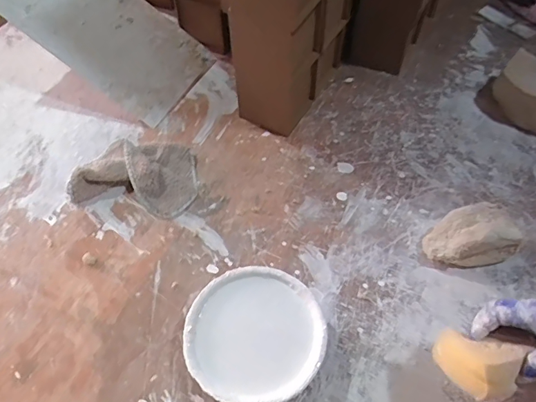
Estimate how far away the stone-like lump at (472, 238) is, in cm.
62.8
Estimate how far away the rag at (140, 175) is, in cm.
73.8
